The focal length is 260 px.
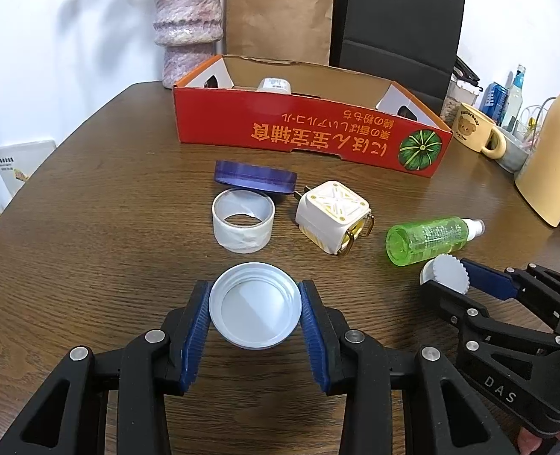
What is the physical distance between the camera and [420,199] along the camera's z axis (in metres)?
0.263

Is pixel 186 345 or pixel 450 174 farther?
pixel 450 174

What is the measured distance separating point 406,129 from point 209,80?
0.266 meters

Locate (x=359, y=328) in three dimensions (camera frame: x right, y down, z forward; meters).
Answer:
(0.051, 0.064, 0.154)

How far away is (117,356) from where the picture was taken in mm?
62

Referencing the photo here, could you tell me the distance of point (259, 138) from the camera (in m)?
0.273

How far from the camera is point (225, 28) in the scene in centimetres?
39.7

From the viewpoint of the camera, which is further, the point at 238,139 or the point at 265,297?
the point at 238,139

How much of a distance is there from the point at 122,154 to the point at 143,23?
0.393 metres

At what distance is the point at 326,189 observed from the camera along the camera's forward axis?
195 millimetres

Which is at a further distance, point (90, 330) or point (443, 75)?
point (443, 75)

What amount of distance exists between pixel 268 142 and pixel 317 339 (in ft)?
0.782

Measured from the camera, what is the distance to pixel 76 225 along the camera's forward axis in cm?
17.5

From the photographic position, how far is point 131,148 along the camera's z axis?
26.3 centimetres

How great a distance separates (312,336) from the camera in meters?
0.084

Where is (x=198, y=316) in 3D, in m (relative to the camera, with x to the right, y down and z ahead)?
(-0.028, 0.031, 0.085)

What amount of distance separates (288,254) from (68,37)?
715 millimetres
